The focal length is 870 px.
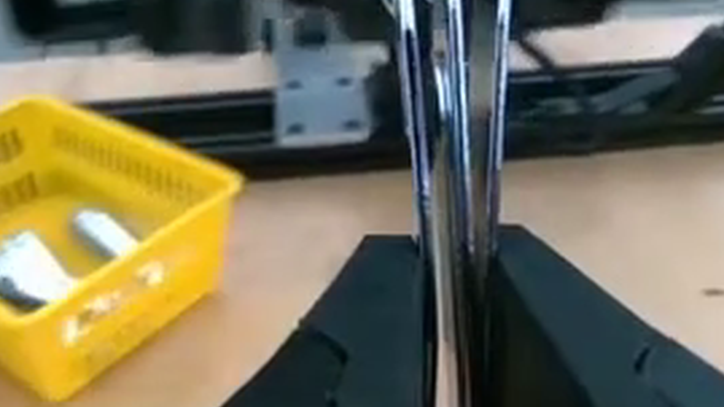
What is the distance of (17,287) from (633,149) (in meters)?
0.325

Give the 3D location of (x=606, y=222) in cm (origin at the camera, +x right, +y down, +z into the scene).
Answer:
(12.1, 0.9, 43.2)

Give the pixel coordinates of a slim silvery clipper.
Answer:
(456, 122)

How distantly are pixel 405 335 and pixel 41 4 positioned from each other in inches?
6.83

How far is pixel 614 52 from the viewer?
0.570m

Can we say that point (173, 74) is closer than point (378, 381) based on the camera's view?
No

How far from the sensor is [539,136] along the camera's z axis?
0.477 meters

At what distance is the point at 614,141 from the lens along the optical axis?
0.484m

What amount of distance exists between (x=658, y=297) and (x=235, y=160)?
224 mm

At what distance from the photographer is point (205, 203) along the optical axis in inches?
14.41

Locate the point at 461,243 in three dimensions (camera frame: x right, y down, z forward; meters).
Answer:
(0.011, 0.004, 0.099)

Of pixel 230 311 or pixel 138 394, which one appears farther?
pixel 230 311

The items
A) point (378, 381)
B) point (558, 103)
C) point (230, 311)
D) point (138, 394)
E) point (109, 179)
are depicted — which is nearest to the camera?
point (378, 381)

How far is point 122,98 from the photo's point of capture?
21.85 inches

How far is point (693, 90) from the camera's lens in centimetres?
47.1

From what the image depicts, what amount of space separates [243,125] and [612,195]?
20.8 cm

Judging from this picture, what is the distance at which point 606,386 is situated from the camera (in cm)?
6.8

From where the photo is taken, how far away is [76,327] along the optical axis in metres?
0.335
